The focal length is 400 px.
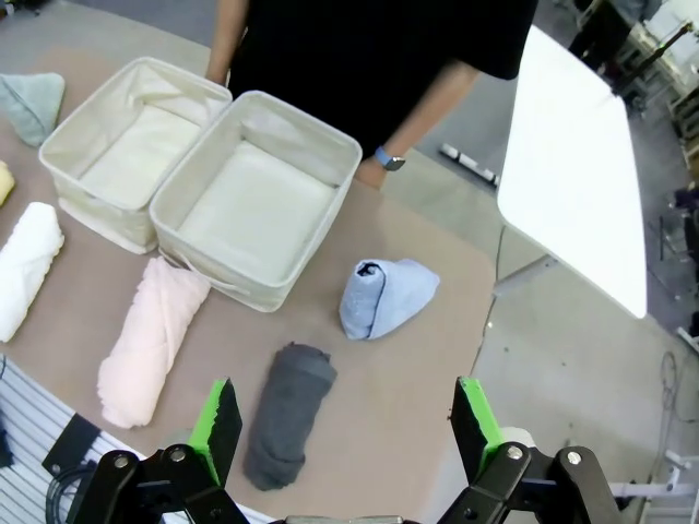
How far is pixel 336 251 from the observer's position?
2.222ft

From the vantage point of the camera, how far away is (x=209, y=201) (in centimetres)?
63.3

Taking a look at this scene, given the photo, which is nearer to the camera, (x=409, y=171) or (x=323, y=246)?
(x=323, y=246)

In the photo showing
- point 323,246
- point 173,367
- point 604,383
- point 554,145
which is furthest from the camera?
point 604,383

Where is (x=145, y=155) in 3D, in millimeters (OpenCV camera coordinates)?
(-367, -206, 626)

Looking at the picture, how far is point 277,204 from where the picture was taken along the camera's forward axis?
669 mm

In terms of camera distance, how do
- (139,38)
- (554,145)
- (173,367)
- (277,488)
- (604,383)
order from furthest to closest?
(604,383) > (139,38) > (554,145) > (173,367) > (277,488)

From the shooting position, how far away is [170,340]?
0.498m

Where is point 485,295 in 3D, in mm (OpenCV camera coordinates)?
(265, 50, 743)

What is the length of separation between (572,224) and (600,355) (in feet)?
5.240

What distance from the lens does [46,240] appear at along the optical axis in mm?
472

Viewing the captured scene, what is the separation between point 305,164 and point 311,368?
1.184 feet

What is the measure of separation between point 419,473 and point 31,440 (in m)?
0.720

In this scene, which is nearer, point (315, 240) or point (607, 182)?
point (315, 240)

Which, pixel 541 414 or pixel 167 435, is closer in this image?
pixel 167 435

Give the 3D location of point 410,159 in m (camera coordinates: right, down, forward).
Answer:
(0.315, -0.576, 2.003)

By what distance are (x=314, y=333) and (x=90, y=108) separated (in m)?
0.530

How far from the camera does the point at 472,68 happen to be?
584mm

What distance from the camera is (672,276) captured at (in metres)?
2.652

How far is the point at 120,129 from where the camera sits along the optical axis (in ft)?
2.012

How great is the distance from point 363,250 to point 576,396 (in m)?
1.880

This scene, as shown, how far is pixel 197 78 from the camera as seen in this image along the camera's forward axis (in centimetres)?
59.3

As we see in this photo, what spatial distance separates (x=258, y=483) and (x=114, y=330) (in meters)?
0.309
